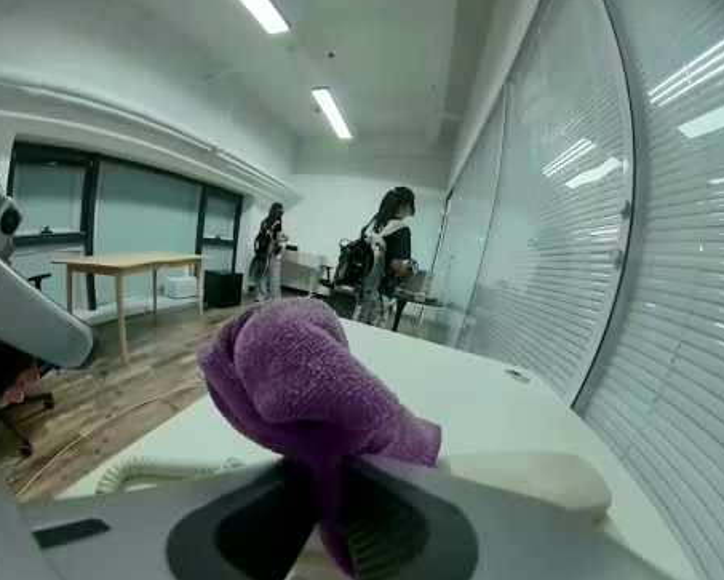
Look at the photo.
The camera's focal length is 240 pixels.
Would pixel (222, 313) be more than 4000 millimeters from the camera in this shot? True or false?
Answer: false
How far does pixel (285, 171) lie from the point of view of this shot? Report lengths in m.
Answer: 4.365 meters
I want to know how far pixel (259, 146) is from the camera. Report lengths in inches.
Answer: 138.4 inches
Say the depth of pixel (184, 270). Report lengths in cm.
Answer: 295.2 centimeters
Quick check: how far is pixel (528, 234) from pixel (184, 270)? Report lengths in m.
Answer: 3.788 meters
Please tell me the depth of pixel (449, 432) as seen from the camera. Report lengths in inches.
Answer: 10.1 inches
